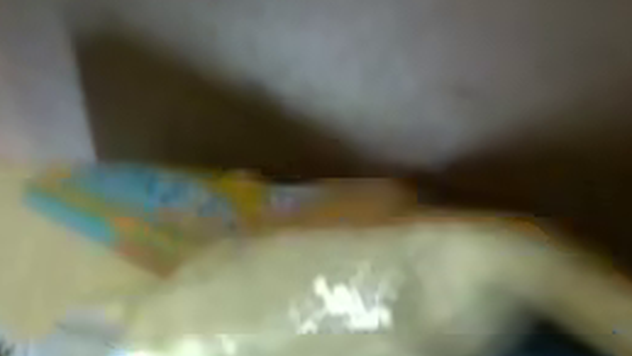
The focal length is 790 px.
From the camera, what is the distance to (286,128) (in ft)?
0.525

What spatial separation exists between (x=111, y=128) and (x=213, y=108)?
43 millimetres

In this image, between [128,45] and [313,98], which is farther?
[128,45]

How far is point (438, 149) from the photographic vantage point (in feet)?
0.436

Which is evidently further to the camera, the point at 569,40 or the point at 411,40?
the point at 411,40

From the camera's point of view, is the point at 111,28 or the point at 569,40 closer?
the point at 569,40

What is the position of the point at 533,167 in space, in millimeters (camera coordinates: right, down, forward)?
(34, -2, 120)

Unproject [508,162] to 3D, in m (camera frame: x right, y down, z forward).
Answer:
(0.031, -0.003, 0.123)

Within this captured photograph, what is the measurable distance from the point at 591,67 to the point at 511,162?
21mm

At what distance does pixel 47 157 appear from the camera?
23.8 centimetres

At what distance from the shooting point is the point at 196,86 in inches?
7.01

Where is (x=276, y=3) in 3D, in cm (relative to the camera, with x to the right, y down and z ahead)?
(-0.6, -3.2, 15.2)

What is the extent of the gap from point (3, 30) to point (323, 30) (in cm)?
12.4

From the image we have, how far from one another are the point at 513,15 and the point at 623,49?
0.060 ft

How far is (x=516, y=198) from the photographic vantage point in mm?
124

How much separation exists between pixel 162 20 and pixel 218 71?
0.020m

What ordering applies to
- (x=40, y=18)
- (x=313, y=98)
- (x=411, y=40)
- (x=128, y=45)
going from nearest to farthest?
1. (x=411, y=40)
2. (x=313, y=98)
3. (x=128, y=45)
4. (x=40, y=18)

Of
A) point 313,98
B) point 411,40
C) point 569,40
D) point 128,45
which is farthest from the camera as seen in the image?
point 128,45

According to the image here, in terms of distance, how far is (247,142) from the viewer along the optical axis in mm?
170

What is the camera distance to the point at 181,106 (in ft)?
0.603

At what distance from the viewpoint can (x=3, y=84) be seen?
245 mm

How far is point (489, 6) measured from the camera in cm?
11.8
